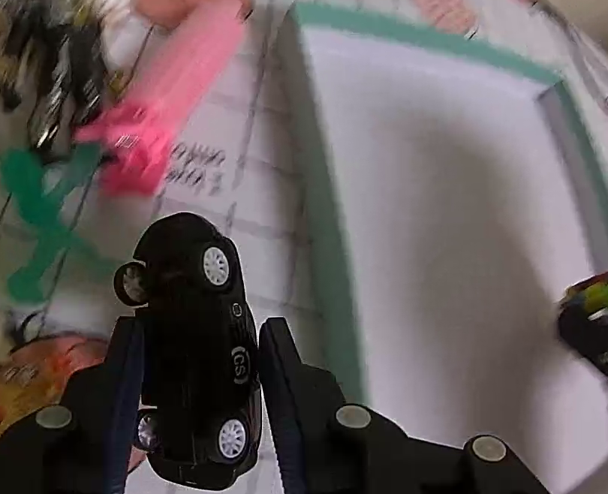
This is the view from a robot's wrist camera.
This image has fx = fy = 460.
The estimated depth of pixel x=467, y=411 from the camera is 20.1 cm.
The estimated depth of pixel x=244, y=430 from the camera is 10.6 cm.
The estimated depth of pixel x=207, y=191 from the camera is 18.5 cm.
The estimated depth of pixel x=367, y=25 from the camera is 22.6 cm.
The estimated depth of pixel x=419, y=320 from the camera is 20.4 cm.
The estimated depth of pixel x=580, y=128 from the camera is 28.7 cm.
